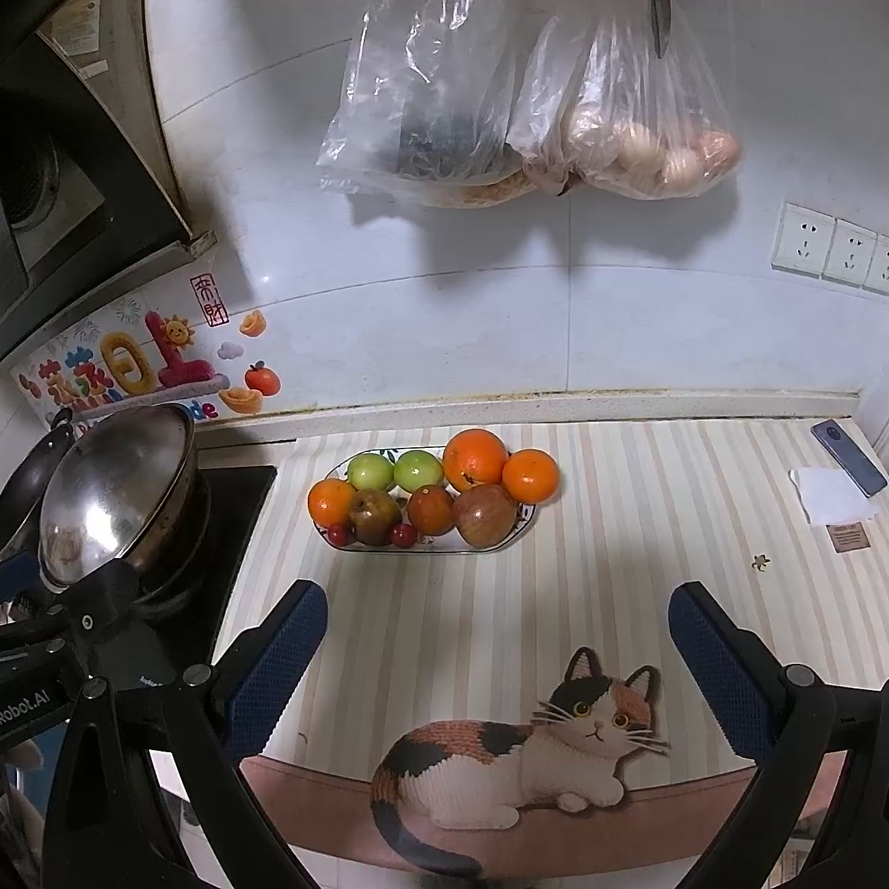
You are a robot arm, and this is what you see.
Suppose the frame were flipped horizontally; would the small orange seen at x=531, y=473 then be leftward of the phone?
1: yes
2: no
2
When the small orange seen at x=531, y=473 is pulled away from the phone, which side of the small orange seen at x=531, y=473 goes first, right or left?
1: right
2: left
2
